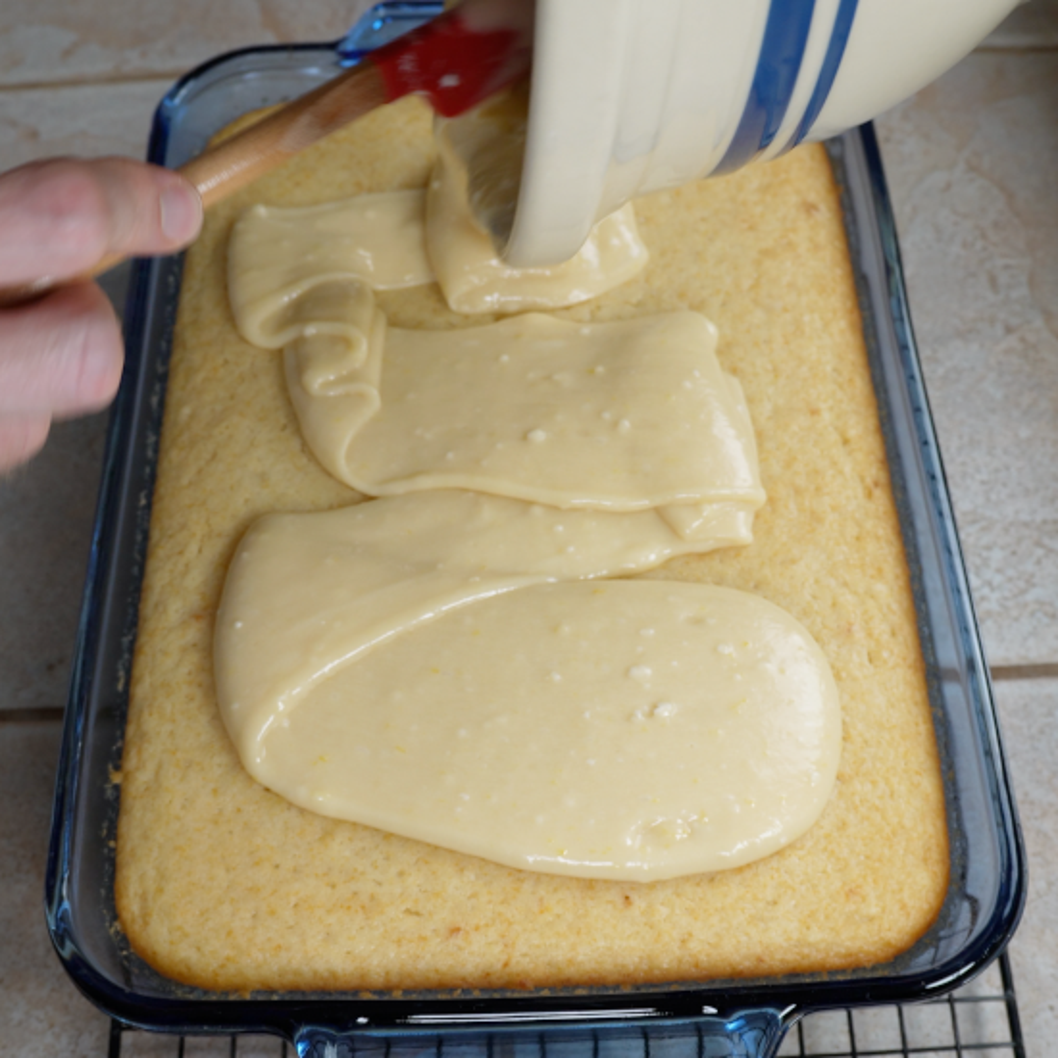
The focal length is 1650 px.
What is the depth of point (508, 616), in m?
0.480
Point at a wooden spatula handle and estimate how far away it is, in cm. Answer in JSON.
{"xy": [285, 133], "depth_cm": 46.2}
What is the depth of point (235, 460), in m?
0.521
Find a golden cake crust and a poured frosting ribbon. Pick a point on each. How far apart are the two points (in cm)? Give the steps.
Golden cake crust: pixel (439, 901), depth: about 46.3 cm
Poured frosting ribbon: pixel (510, 564), depth: about 48.7 cm
Difference in the image plane: about 9.6 cm
Depth difference = 48.7 - 46.3 = 2.4 cm
Total distance = sqrt(difference in the image plane^2 + depth difference^2) = sqrt(9.6^2 + 2.4^2) = 9.9 cm
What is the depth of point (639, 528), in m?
0.494
